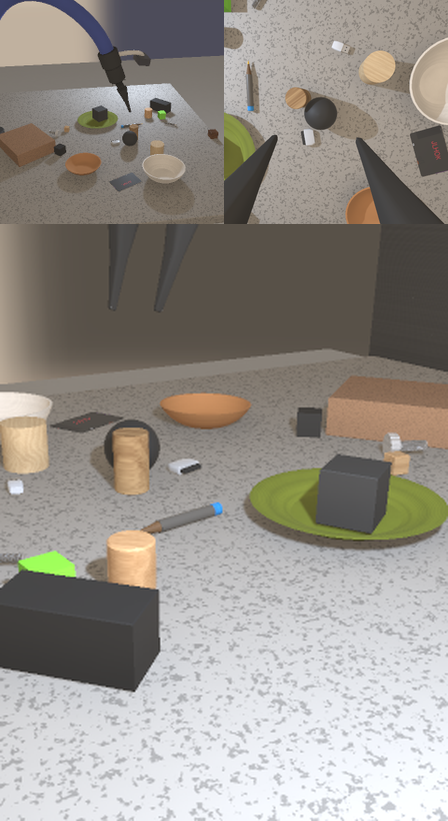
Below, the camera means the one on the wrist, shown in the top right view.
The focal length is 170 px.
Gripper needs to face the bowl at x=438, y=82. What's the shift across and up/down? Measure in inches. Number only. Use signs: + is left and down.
-8.1, -0.6
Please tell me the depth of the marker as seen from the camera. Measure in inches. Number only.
12.5
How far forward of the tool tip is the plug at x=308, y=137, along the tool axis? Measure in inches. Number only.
5.3
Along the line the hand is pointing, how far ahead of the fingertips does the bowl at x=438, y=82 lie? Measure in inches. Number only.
6.1
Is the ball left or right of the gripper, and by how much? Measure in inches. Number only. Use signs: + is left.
-0.2
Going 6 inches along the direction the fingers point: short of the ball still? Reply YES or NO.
NO
